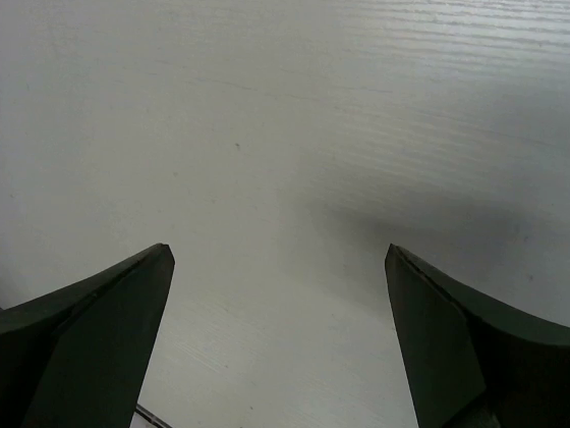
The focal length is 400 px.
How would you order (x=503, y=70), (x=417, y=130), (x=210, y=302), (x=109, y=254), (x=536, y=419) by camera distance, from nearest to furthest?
(x=536, y=419) → (x=503, y=70) → (x=417, y=130) → (x=210, y=302) → (x=109, y=254)

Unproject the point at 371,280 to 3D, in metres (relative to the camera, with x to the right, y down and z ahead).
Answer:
(0.057, 0.044, 0.262)

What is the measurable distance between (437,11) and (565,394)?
0.192 meters

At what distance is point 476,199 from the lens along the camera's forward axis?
212 millimetres

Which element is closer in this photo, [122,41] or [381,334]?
[381,334]

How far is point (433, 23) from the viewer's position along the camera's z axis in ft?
0.646

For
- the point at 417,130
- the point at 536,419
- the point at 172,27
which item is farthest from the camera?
the point at 172,27

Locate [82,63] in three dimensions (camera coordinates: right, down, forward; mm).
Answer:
(-173, -129, 342)

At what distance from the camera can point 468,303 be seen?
89 millimetres

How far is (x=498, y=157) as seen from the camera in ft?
0.657

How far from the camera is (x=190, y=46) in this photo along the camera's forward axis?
0.913 ft

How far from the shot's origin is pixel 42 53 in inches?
14.43

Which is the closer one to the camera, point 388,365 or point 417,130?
point 417,130

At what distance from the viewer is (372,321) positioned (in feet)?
0.890

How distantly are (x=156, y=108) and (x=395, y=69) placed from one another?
190mm

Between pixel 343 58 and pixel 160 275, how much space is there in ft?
0.527

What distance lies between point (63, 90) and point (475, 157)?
35.4cm

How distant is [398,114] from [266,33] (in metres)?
0.098

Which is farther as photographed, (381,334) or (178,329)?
(178,329)

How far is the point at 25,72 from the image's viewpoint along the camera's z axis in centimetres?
38.9

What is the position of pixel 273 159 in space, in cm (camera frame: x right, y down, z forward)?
(-0.8, -3.7, 27.2)

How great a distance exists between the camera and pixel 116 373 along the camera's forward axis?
0.105m

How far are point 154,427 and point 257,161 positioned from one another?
367 mm
